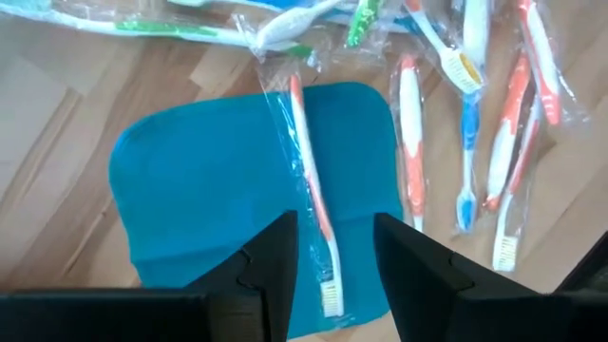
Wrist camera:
Seen from the wrist camera, if the arm fetches the flat teal lid near x=205, y=180 and brings it back to the gripper's starting point, is the trip out a move to the left? Answer: yes
Counting everything to the gripper's left as seen by the camera, is the flat teal lid near x=205, y=180 one of the things counted? Answer: yes
